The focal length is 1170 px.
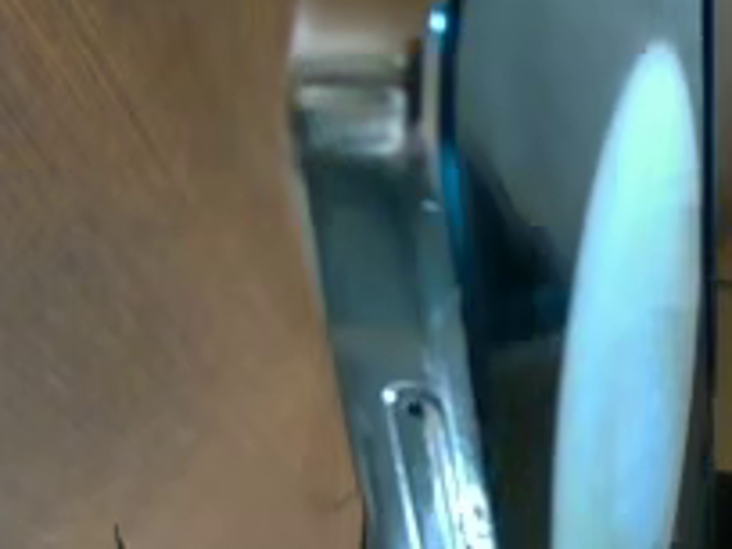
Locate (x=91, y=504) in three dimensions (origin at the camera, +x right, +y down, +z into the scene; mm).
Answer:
(-91, 80, 441)

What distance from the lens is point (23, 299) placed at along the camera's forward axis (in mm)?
353

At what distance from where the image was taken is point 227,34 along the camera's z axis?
357mm

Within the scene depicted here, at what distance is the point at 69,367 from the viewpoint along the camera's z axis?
15.28 inches

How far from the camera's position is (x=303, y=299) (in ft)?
1.571

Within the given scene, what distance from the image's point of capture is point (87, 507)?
0.439 meters

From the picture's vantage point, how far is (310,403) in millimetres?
537

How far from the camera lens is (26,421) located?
38.5cm

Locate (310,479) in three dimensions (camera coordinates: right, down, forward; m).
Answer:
(-0.023, 0.098, 0.582)

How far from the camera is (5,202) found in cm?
32.8

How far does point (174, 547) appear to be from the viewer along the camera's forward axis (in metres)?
0.509
